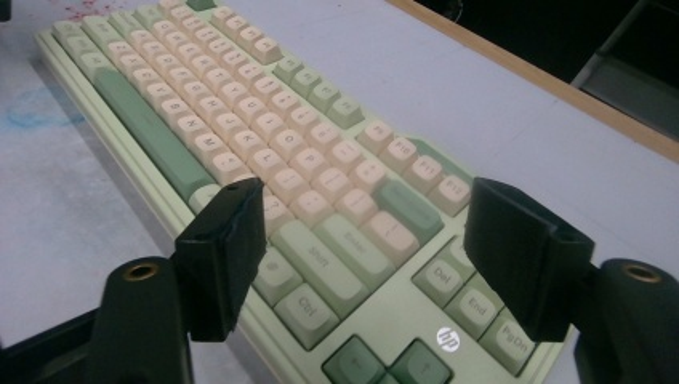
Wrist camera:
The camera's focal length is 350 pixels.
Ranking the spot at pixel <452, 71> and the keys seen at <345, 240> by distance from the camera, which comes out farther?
spot at pixel <452, 71>
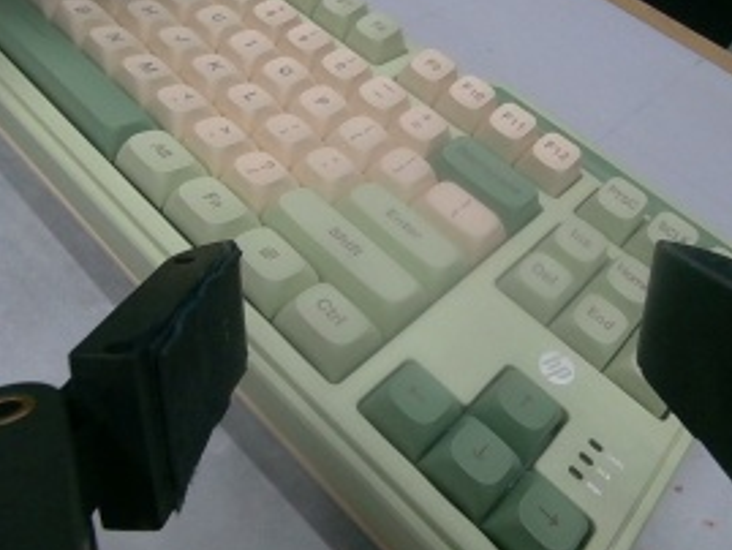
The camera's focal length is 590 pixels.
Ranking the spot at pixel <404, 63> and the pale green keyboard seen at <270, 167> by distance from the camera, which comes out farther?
spot at pixel <404, 63>
